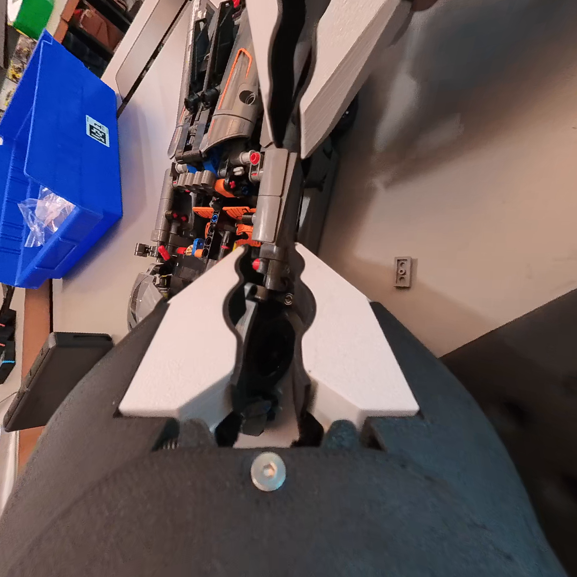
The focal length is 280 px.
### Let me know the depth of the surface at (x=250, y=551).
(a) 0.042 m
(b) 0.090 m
(a)

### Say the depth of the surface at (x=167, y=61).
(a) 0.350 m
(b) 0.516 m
(a)

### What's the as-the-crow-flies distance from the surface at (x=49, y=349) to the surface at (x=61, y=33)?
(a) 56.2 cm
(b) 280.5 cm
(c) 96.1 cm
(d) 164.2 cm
(d)

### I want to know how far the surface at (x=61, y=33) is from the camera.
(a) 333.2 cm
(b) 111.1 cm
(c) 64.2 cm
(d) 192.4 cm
(b)

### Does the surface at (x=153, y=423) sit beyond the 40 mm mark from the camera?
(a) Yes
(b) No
(a)

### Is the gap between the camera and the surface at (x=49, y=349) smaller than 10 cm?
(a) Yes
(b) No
(b)

